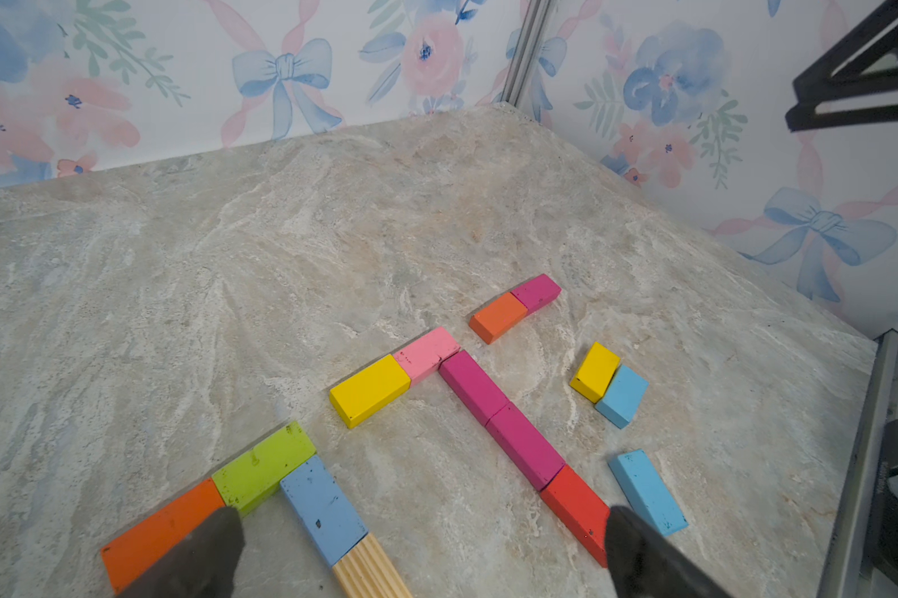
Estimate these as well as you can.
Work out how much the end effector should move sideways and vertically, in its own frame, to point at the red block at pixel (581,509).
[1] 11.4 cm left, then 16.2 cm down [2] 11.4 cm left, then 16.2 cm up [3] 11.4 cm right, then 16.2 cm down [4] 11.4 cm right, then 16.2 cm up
3
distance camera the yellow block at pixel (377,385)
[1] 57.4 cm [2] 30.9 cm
2
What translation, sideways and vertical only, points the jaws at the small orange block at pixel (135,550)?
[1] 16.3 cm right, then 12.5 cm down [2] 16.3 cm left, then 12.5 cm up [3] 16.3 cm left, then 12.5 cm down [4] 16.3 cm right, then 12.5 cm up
3
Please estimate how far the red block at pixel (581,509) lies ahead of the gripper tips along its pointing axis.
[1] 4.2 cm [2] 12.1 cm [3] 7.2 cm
2
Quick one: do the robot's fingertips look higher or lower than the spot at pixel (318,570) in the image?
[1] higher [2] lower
1
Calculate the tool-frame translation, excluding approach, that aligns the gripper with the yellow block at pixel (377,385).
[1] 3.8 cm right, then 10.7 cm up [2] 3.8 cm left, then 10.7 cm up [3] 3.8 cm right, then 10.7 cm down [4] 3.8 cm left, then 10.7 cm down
4
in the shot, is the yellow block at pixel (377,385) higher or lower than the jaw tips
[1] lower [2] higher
2
